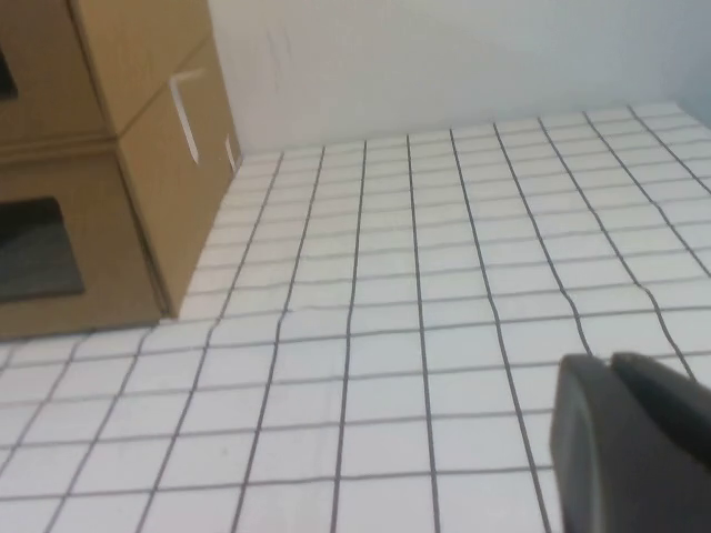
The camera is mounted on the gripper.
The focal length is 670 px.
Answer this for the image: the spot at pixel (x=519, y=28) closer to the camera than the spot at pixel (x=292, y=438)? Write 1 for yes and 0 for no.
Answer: 0
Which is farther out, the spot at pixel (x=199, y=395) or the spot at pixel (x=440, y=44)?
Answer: spot at pixel (x=440, y=44)
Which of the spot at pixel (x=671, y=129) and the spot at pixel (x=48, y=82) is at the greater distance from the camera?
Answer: spot at pixel (x=671, y=129)
